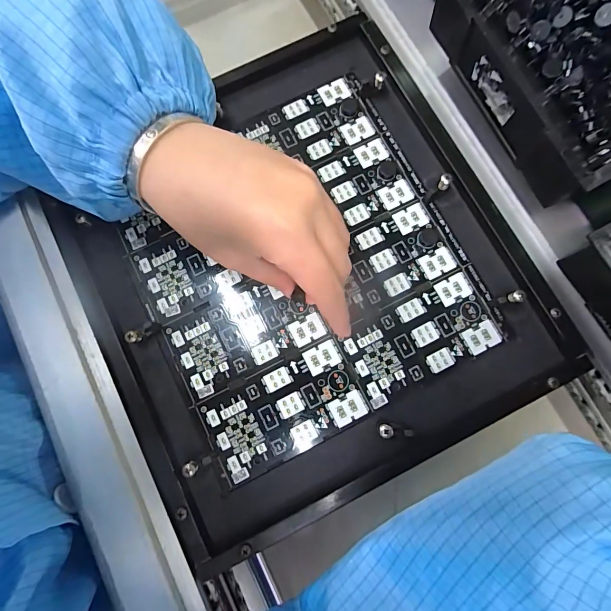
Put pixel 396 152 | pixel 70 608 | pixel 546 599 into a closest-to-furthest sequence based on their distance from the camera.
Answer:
pixel 546 599 < pixel 70 608 < pixel 396 152

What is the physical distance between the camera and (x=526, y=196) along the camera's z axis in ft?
0.815

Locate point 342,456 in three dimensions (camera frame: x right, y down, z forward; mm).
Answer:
(23, 94, 226)

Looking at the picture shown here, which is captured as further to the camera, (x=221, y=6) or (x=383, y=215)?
(x=221, y=6)

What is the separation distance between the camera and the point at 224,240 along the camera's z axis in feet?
0.577

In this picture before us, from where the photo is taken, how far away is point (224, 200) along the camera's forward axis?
16.5 centimetres

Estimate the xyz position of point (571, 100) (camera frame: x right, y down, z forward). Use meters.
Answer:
(0.167, -0.129, 0.227)

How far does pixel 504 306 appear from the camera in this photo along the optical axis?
0.790ft

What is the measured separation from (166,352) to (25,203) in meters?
0.145

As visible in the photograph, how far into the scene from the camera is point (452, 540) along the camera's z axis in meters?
0.140

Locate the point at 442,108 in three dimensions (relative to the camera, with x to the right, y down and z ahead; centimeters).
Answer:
(10.1, -14.5, 26.6)

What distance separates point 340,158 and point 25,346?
0.245 meters

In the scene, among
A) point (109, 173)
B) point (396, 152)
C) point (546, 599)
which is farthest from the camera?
point (396, 152)

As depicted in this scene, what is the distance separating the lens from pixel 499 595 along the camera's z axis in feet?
0.418

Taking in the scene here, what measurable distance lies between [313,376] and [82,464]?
0.494ft

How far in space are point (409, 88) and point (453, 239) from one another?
12.0 cm

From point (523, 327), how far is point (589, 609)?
16.0cm

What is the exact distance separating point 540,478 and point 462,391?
0.342ft

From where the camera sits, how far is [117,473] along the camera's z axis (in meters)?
0.223

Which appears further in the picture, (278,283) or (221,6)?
(221,6)

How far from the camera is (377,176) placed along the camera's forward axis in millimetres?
258

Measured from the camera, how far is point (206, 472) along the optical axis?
8.87 inches
